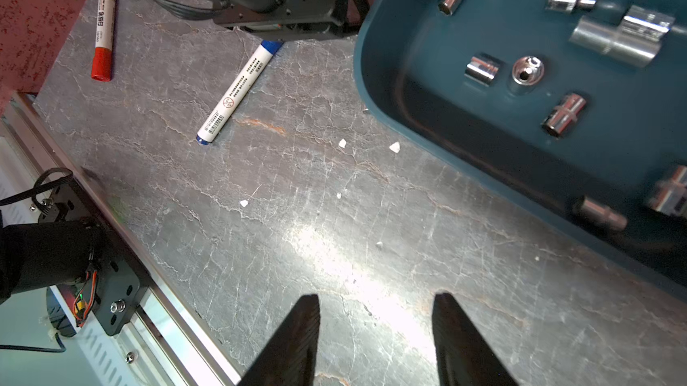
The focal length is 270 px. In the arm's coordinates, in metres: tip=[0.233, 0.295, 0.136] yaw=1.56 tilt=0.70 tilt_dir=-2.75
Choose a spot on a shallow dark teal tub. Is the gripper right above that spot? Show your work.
Shallow dark teal tub: at (663, 113)
Where the gripper would land: (424, 255)
Offset right in the image ≈ 0.158 m
Offset up in the image ≈ 0.092 m
Image right, in the arm's axes = (cos(yaw), sin(yaw)) = (cos(1.56), sin(1.56)) = (0.011, 1.000)
Image up, in the arm's axes = (-sin(yaw), cos(yaw)) = (-1.000, 0.011)
Move = offset right × image right + offset up × image up = 0.158 × (0.011, 1.000) + 0.092 × (-1.000, 0.011) = (-0.090, 0.159) m
Goal = tip + move = (0.233, 0.295) + (-0.090, 0.159) = (0.143, 0.454) m
Length of the move = √((-0.090)² + 0.159²) = 0.183 m
Lined up (within 0.02 m)? 0.183 ≥ 0.02, so no
